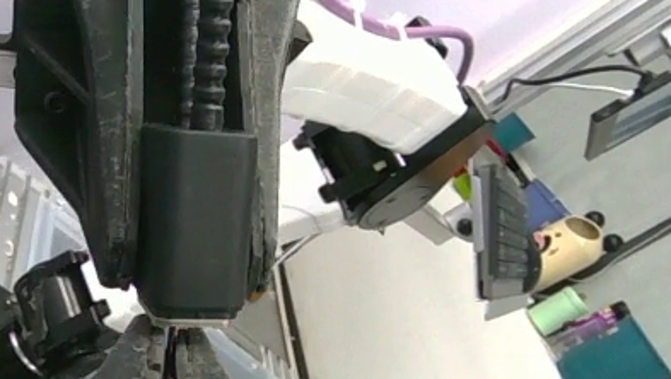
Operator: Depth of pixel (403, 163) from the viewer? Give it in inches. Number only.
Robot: 20.7
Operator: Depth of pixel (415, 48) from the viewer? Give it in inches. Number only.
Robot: 17.7
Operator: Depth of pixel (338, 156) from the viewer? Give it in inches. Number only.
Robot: 21.0
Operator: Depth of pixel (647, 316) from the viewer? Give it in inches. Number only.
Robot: 110.5
